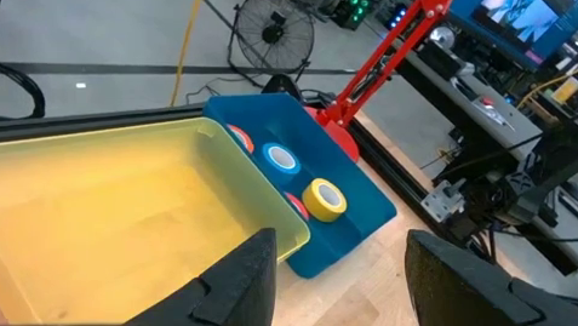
How far does the camera sit from pixel (284,211) in centimetres? Roughly is fine.
about 43cm
Pick the nearer of pixel (110,298) and pixel (83,1).
pixel (110,298)
Depth estimate for pixel (9,302), please. Answer in centimetres. Roughly is fine.
about 25cm
Please report the distance between the lens and pixel (279,238). Answer in centimetres. Roughly is fine.
about 44cm
how far apart pixel (9,302) and pixel (279,238)
Answer in centimetres. Roughly is fine.
about 25cm
